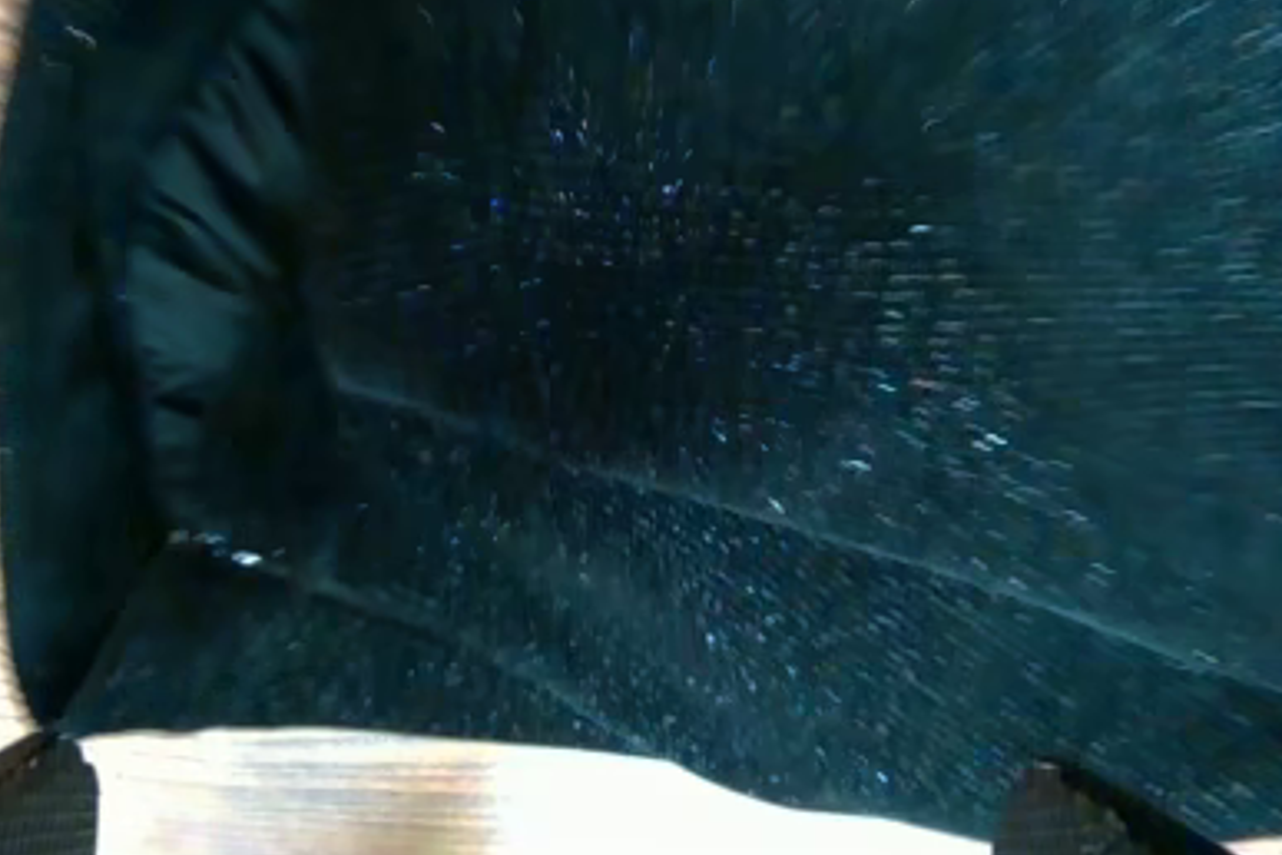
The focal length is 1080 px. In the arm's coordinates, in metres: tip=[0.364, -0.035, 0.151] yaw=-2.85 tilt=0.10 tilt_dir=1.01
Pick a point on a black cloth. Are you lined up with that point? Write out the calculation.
Black cloth: pixel (952, 283)
Spot straight below the gripper: (604, 209)
Gap right in the image: about 0.077 m
Gap up in the image: about -0.015 m
Image right, in the arm's axes = (cos(yaw), sin(yaw)) = (cos(-2.85), sin(-2.85)) = (-0.958, -0.287)
Image up, in the arm's axes = (-sin(yaw), cos(yaw)) = (0.287, -0.958)
Move = gap right * image right + gap up * image up = 0.077 * (-0.958, -0.287) + (-0.015) * (0.287, -0.958) = (-0.078, -0.008) m
New position = tip + move = (0.364, -0.035) + (-0.078, -0.008) = (0.286, -0.043) m
Length of the move = sqrt((-0.078)^2 + (-0.008)^2) = 0.078 m
Lined up (within 0.02 m)? 0.078 >= 0.02, so no
